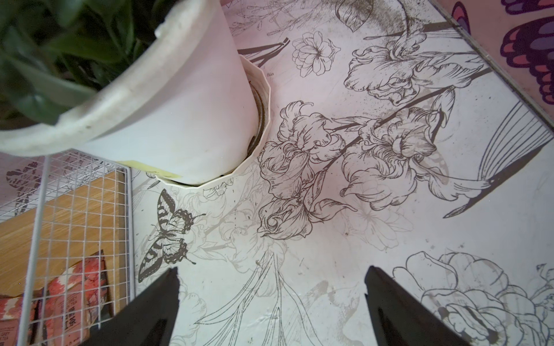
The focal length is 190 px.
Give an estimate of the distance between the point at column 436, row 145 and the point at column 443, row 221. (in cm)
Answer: It's about 6.4 centimeters.
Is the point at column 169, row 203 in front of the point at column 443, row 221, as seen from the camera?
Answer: Nope
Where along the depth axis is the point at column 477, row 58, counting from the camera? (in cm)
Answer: Roughly 19.3 centimeters.
